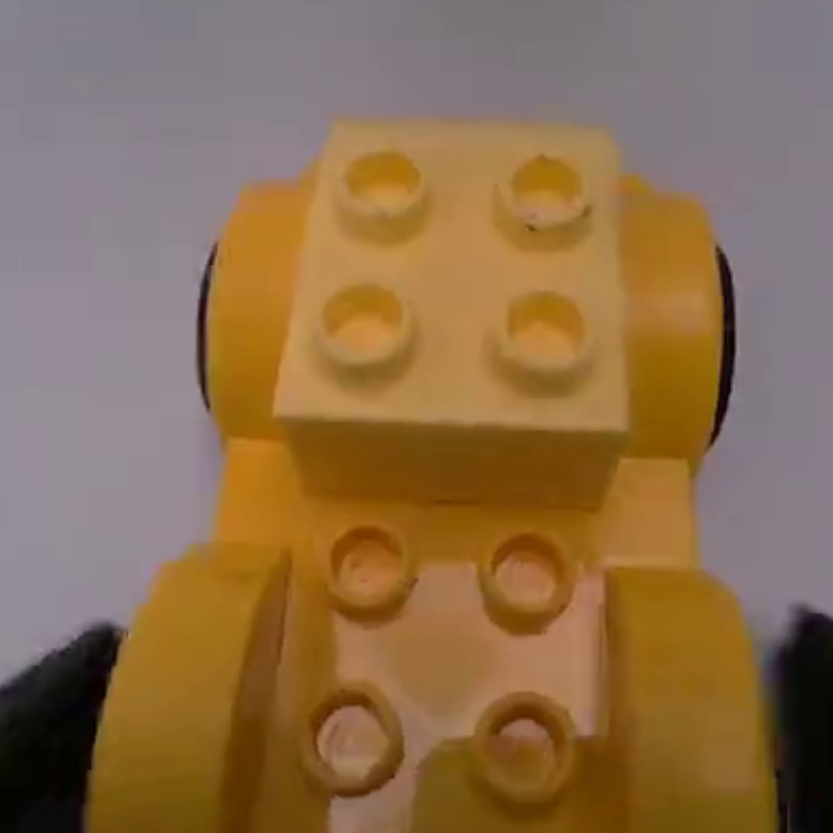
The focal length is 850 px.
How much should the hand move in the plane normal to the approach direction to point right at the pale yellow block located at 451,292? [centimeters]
left: 0.1 centimeters / up: 4.2 centimeters
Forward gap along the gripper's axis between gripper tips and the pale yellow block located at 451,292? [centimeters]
0.7 centimeters
